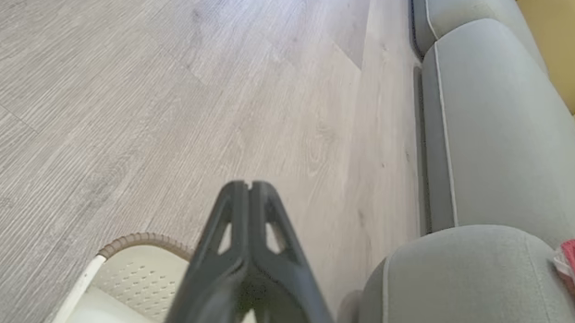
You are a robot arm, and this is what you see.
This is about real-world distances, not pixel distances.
The point at [14, 294] to the point at [51, 102], how far? Round it. Reply in plain English.
Answer:
Around 10 inches.
Which is nearest the camera out of the point at [14, 294] and the point at [476, 146]? Reply in plain English.
Answer:
The point at [14, 294] is nearer the lens.
Quick one: the point at [152, 29] nearer the lens than the point at [51, 102]? (Y/N)
Answer:
N
am i right that the point at [312, 160] is further from camera than the point at [98, 181]
(Y/N)
Answer:
Y
Estimate the camera's range to the point at [136, 175]. Round it. Reply in plain English.
Answer:
Somewhere near 25 inches.
How far is it from the point at [152, 29] over to the point at [476, 146]? Round it. Reply in plain English.
Answer:
About 35 inches apart.
Can you measure the point at [136, 175] to the point at [312, 160]? Round it. Reply in plain English.
Answer:
I get 17 inches.
